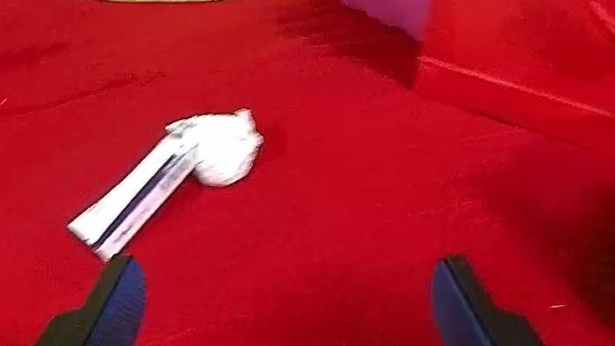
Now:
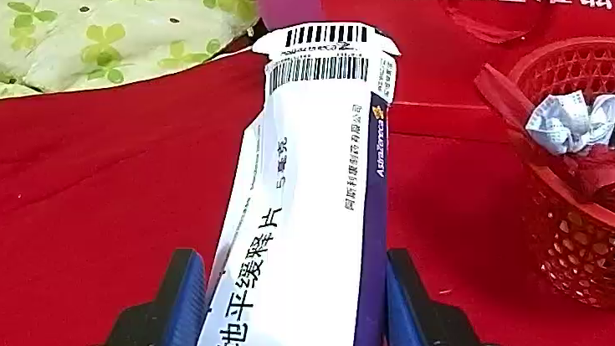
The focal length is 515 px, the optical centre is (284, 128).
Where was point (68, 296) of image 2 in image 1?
[58, 239]
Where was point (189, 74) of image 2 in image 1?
[222, 4]
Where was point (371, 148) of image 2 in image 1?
moved
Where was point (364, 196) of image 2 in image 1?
moved
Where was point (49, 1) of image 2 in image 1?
out of view
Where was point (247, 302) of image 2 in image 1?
moved
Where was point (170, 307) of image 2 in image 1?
on the gripper
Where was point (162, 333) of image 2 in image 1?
on the gripper
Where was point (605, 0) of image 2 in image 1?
out of view
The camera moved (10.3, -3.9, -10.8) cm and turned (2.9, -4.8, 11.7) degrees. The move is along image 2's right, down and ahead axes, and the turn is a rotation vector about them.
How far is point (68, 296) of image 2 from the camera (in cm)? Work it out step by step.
Same point in image 1: (58, 239)
Lens distortion: too large to triangulate
Depth by eye ≈ 48.0 cm
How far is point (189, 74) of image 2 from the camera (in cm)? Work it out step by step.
Same point in image 1: (222, 4)
Lens distortion: small
With the camera's turn undone = (222, 4) rotated by (-2.9, 4.8, -11.7) degrees = (245, 42)
Disparity in x = 245 − 189 = 56 px
Pixels from centre = 245 − 284 = -39 px
Depth = (focal length × move right − pixels from centre × move ahead) ÷ disparity = (515 × 10.3 − (-39) × (-10.8)) ÷ 56 = (5304.5 − 421.2) ÷ 56 = 4883.3 ÷ 56 = 87.2 cm
